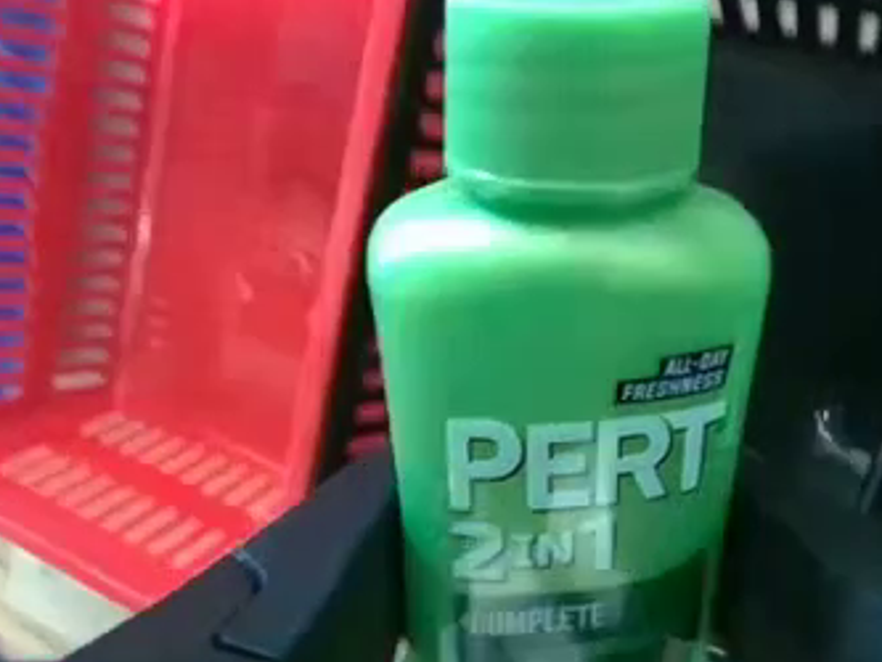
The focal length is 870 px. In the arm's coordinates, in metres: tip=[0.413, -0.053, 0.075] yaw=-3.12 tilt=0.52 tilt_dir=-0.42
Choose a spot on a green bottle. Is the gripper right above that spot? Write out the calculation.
Green bottle: at (565, 374)
Where the gripper would land: (567, 490)
Gap right in the image ~ 0.011 m
Gap up in the image ~ 0.021 m
Image right, in the arm's axes = (cos(yaw), sin(yaw)) = (cos(-3.12), sin(-3.12)) = (-1.000, -0.022)
Image up, in the arm's axes = (-sin(yaw), cos(yaw)) = (0.022, -1.000)
Move = gap right * image right + gap up * image up = 0.011 * (-1.000, -0.022) + 0.021 * (0.022, -1.000) = (-0.011, -0.021) m
New position = tip + move = (0.413, -0.053) + (-0.011, -0.021) = (0.402, -0.074) m
Length of the move = sqrt((-0.011)**2 + (-0.021)**2) = 0.024 m
Lined up (within 0.02 m)? 0.024 >= 0.02, so no
